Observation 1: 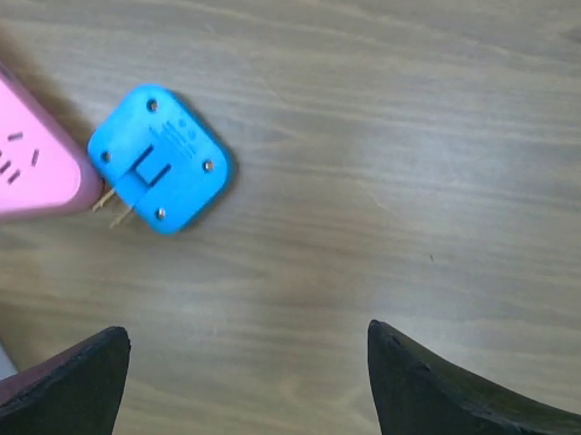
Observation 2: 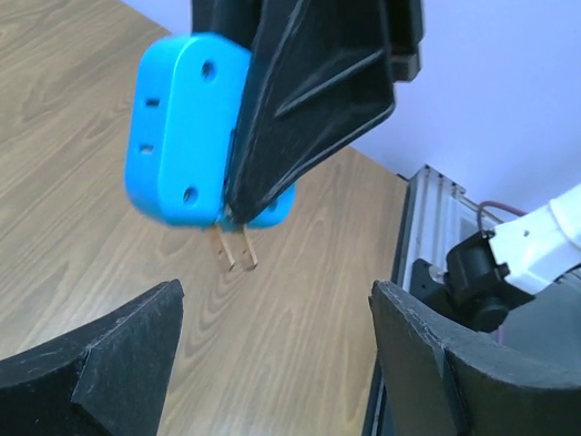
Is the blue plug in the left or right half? left
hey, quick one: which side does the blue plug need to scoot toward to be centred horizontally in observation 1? right
